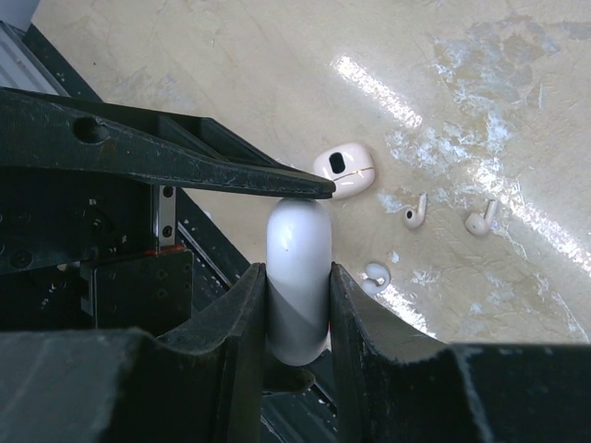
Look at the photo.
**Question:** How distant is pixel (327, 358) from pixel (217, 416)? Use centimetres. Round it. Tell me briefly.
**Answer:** That's roughly 30 cm.

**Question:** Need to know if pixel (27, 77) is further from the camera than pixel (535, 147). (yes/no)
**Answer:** Yes

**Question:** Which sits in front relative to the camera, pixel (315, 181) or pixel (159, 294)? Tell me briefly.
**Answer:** Should be pixel (315, 181).

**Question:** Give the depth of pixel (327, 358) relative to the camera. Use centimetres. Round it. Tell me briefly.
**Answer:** I'd estimate 35 cm.

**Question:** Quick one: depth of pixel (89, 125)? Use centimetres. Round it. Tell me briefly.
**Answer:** Roughly 11 cm.

